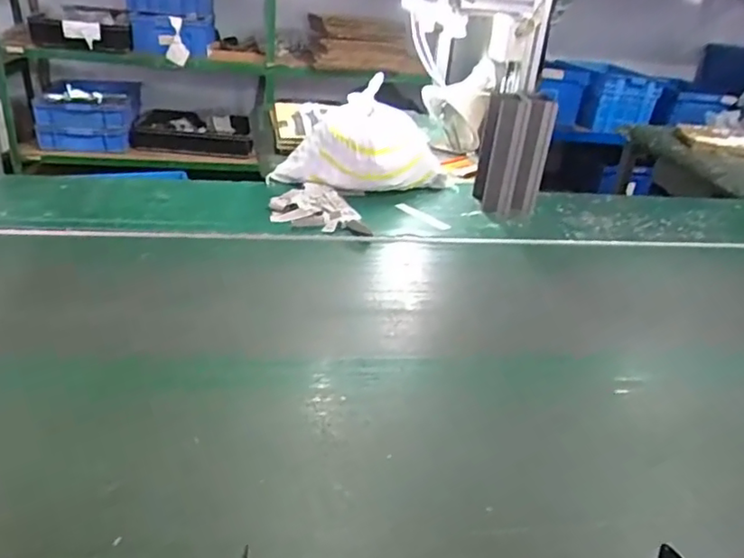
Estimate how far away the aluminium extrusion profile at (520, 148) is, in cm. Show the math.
Opposite edges: (527, 95), (498, 216)
Actual size: about 26.4 cm
Apparent size = sqrt((527 - 498)^2 + (216 - 95)^2) = 124 px
Focal length: about 610 px
Depth = focal length * actual size / apparent size = 610 * 26.4 / 124 = 129.9 cm
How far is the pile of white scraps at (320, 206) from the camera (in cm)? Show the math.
Opposite edges: (270, 212), (372, 232)
Actual size: about 20.9 cm
Apparent size = sqrt((372 - 270)^2 + (232 - 212)^2) = 104 px
Depth = focal length * actual size / apparent size = 610 * 20.9 / 104 = 122.6 cm
